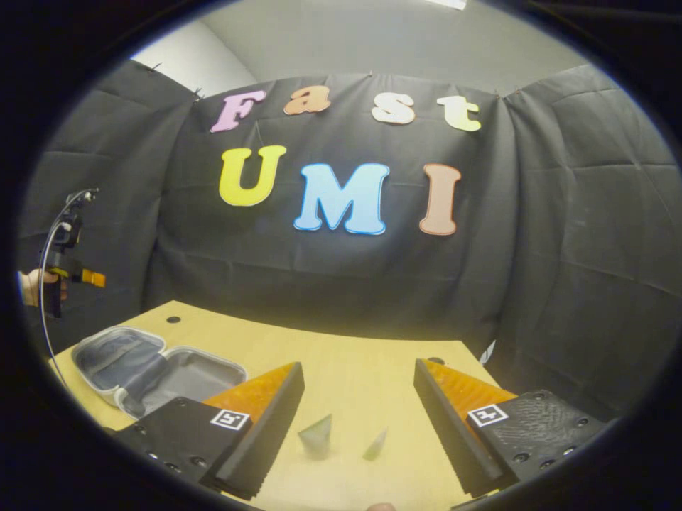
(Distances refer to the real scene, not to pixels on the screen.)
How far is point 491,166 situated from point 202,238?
4.423ft

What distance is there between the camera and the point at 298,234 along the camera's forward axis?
0.887 meters

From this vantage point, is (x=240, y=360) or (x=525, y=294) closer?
(x=240, y=360)

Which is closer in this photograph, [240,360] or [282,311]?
[240,360]

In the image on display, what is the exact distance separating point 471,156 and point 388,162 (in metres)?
0.378

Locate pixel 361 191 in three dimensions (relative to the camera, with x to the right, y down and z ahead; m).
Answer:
(0.076, -0.286, 0.856)

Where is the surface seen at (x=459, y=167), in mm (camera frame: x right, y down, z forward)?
(486, -427, 792)

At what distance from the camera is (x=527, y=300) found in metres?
0.620

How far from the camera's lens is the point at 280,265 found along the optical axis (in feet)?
2.941

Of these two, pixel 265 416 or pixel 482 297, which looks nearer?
pixel 265 416

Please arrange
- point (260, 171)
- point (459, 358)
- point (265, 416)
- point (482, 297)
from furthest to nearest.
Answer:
point (260, 171) > point (482, 297) > point (459, 358) > point (265, 416)

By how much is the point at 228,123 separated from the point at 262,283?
0.970m

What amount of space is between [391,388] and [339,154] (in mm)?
944

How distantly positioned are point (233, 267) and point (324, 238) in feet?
1.392

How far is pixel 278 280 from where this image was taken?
2.951 ft

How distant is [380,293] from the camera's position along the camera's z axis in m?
0.865

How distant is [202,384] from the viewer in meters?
0.345

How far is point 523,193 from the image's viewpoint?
0.689 m

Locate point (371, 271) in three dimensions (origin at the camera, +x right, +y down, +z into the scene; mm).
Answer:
(118, 69, 864)

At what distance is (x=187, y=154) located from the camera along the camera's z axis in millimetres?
911

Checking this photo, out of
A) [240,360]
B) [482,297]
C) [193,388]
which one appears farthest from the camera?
[482,297]

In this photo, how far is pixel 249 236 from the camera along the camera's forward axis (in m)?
0.898

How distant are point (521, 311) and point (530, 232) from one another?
0.355m
